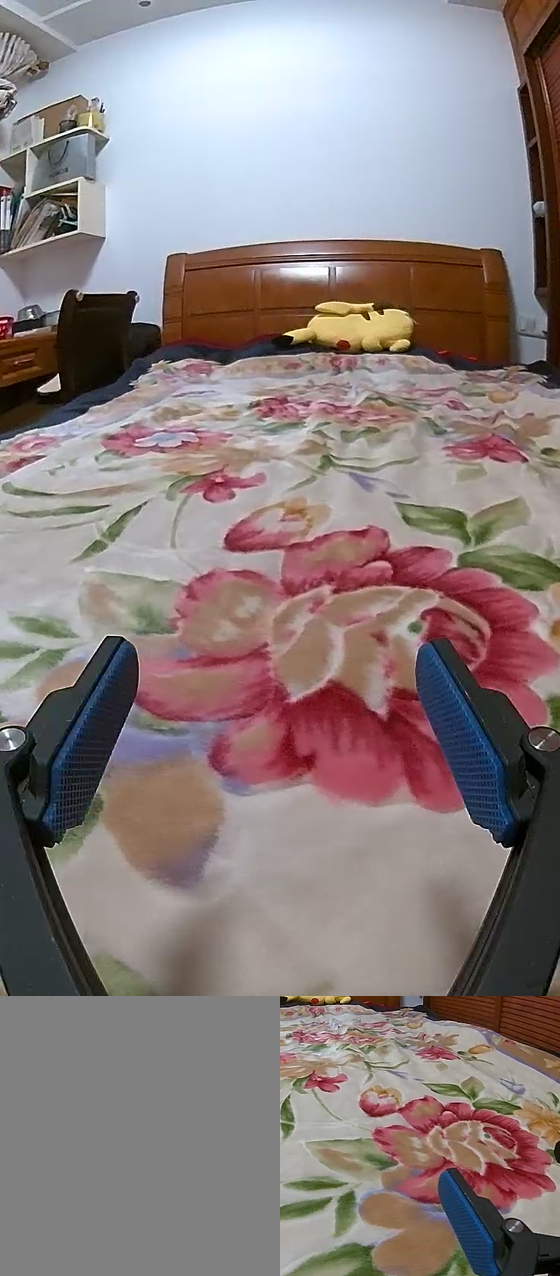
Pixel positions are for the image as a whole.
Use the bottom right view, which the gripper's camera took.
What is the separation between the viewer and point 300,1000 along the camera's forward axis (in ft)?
4.259

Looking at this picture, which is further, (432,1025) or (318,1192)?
(432,1025)

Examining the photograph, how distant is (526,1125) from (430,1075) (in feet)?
0.792

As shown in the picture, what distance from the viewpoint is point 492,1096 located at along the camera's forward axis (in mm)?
508

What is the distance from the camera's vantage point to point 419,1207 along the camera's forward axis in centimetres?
22.9

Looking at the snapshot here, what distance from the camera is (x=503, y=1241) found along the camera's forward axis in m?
0.077

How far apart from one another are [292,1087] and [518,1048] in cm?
70.1

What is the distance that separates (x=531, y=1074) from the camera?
0.651m

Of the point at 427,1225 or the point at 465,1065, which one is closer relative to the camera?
the point at 427,1225

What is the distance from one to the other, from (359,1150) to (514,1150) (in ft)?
0.705

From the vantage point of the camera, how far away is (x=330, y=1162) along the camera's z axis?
0.850ft

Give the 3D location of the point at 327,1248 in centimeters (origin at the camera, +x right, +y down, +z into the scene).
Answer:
(-6.2, 8.4, 17.1)

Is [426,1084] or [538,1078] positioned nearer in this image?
[426,1084]

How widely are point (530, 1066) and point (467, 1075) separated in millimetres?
255

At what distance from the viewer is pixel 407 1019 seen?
1316mm

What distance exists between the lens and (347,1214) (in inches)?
8.06

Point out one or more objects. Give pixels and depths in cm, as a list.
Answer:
- floral bed [352,1090]: 43.6 cm

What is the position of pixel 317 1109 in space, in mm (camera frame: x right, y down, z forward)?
(-148, -38, 356)
